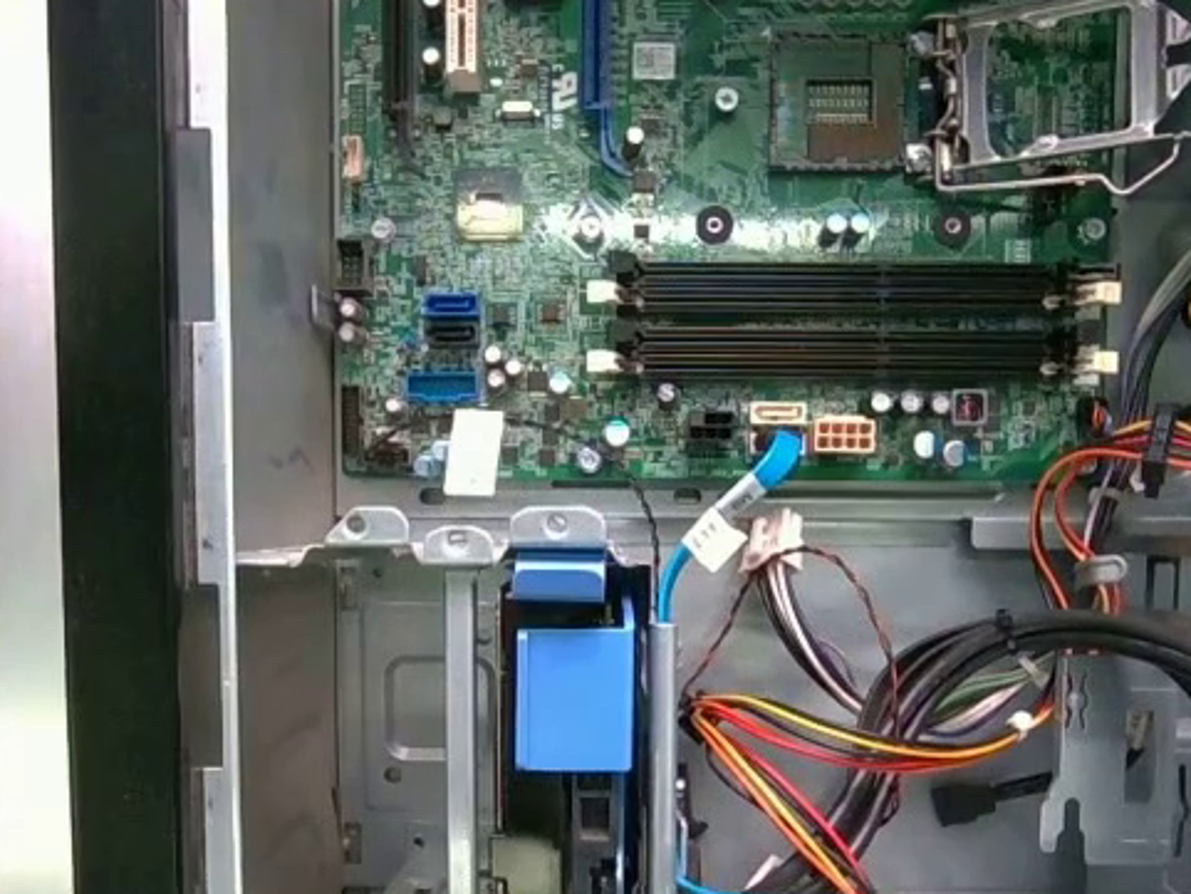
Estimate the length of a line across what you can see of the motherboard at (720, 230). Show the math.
Real span ≈ 24.3 cm
Endpoints: (340, 230), (1110, 230)
Span in pixels = 1110 - 340 = 770 px
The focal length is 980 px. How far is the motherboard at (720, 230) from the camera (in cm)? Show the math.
Depth = focal length × real span / span in pixels = 980 × 24.3 / 770 = 30.9 cm
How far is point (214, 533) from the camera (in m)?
0.167
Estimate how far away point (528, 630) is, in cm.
17.7
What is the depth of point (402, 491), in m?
0.319
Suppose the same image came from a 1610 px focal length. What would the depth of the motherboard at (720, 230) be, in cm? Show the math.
Depth = focal length × real span / span in pixels = 1610 × 24.3 / 770 = 50.8 cm
